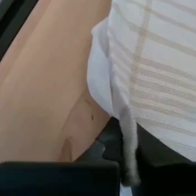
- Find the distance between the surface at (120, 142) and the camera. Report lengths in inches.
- About 2.9 in.
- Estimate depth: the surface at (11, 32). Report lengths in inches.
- About 3.9 in.
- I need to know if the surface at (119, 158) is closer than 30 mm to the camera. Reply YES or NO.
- NO.
